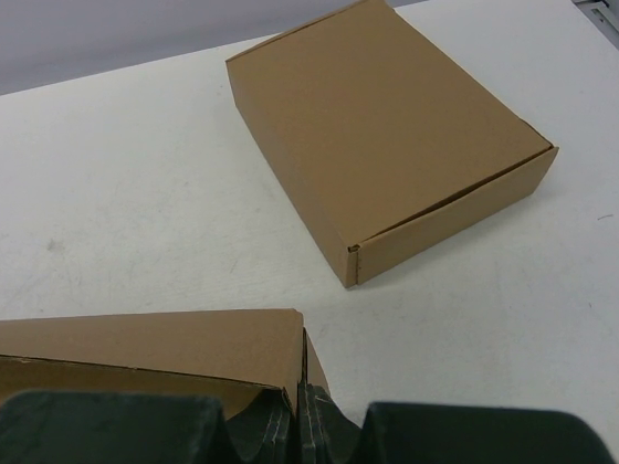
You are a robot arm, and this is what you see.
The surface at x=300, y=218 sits sixteen inches from the camera.
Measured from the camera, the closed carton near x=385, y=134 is fourteen inches away.
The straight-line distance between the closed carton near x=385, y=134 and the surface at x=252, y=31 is thirteen inches.
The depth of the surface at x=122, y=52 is twenty-two inches.
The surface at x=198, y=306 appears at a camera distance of fourteen inches.
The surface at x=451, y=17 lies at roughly twenty inches from the camera.
